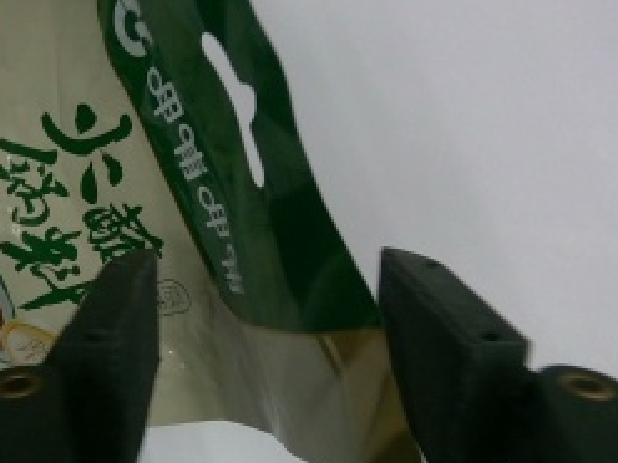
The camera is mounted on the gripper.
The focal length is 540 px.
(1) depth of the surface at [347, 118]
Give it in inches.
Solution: 10.8 in from the camera.
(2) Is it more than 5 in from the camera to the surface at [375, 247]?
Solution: yes
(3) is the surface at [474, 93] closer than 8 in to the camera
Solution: no
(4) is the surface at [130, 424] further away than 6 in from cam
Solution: no
